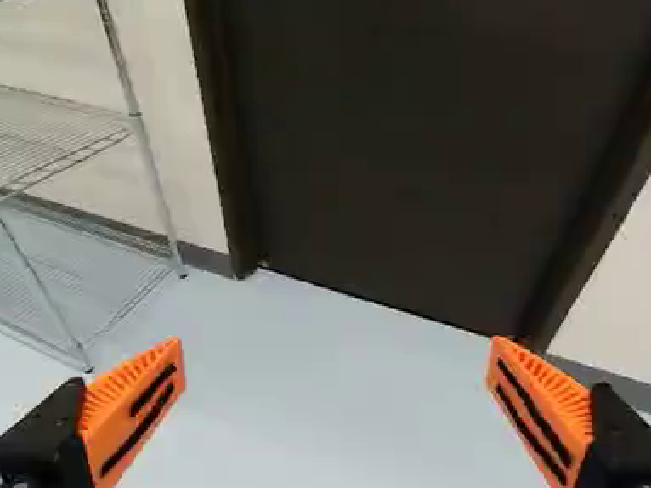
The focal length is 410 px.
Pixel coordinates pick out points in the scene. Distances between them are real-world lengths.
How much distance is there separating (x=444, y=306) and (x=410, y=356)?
18.5cm

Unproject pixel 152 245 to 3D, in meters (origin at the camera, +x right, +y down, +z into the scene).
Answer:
(-0.631, 0.009, 1.476)

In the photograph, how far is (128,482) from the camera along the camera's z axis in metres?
0.89

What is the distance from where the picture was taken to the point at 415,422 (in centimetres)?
100.2

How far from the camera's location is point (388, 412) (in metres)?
1.02

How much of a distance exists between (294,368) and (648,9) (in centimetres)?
107.5

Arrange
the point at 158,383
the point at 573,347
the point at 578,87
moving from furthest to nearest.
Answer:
the point at 573,347 → the point at 578,87 → the point at 158,383

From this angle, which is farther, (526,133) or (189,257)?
(189,257)

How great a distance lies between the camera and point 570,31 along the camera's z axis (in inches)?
29.46

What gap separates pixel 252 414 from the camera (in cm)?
101.6

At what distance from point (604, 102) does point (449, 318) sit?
689mm

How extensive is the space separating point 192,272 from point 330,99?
2.564 ft

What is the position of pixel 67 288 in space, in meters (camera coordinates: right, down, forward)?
(-0.852, 0.148, 1.331)

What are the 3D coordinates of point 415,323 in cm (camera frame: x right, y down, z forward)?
(27.8, 25.0, 124.7)

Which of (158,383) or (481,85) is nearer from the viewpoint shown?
(158,383)

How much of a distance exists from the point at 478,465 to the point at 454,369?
10.11 inches

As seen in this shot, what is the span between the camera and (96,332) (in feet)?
3.93

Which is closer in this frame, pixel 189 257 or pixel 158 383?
pixel 158 383

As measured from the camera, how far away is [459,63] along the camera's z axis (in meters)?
0.85

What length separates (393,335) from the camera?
121.0 centimetres

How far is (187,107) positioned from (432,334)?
0.94 meters

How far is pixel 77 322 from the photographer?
122.3cm

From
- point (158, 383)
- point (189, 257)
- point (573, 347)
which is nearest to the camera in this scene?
point (158, 383)
